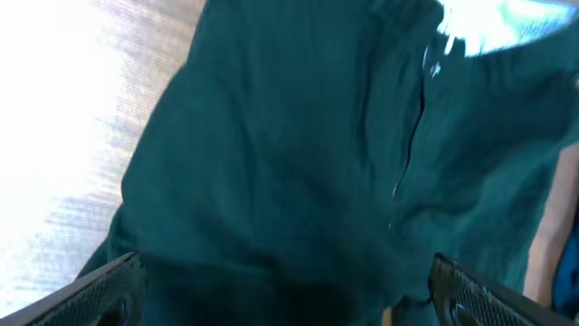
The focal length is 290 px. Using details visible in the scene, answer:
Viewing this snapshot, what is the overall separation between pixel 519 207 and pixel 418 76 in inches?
8.37

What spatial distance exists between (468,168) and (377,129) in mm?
126

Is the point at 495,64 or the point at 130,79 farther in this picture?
the point at 495,64

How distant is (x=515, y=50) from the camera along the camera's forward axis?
0.341m

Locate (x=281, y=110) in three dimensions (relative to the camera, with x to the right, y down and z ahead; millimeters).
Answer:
(-6, -39, 217)

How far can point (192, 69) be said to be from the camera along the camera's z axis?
192 mm

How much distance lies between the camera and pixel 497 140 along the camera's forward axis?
1.067ft

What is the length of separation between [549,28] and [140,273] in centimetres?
48.8

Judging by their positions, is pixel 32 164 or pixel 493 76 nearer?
pixel 32 164

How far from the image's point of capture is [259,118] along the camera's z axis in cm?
20.8

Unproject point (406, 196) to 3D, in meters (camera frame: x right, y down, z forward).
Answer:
(0.119, 0.034, 0.300)

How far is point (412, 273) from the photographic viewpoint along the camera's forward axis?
27.4cm

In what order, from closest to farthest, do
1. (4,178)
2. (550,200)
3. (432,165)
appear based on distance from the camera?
(4,178) → (432,165) → (550,200)

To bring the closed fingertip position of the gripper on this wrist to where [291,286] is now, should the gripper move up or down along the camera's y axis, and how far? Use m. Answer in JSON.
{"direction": "down", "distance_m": 0.062}

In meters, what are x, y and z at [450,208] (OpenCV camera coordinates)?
(0.170, 0.048, 0.311)

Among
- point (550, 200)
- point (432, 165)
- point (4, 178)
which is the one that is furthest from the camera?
point (550, 200)

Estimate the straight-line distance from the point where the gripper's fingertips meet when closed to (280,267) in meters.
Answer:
0.136

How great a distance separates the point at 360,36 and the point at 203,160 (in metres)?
0.176

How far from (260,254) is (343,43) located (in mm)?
187

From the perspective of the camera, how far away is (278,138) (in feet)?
0.710

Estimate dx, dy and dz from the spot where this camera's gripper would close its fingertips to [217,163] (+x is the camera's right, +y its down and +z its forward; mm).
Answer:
(-48, -34, 103)

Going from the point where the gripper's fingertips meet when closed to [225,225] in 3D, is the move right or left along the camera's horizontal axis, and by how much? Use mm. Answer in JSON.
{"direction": "left", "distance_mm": 44}

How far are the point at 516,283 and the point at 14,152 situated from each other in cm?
50.5

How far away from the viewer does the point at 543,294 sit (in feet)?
1.489

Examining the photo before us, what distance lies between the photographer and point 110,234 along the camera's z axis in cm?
17.9

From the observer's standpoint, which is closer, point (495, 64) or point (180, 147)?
point (180, 147)

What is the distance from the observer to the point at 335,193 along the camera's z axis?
246mm
